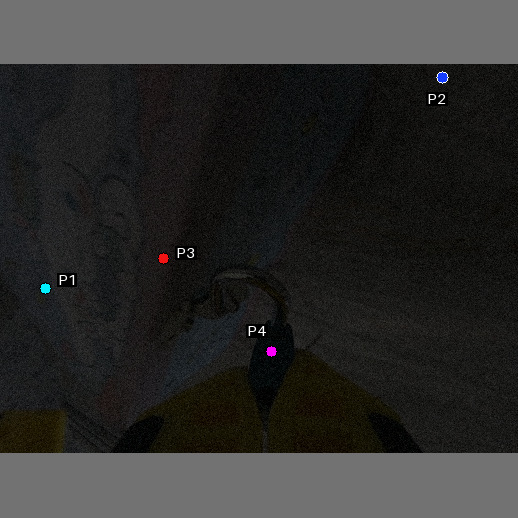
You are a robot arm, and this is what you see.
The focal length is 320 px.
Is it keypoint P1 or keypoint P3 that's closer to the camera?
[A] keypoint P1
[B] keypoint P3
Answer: [B] keypoint P3
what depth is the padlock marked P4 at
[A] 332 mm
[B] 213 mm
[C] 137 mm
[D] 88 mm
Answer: [D] 88 mm
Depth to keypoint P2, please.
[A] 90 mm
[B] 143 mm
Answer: [A] 90 mm
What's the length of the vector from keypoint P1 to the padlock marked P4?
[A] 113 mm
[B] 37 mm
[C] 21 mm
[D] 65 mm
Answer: [A] 113 mm
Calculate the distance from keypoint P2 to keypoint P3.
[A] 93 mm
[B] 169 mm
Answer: [A] 93 mm
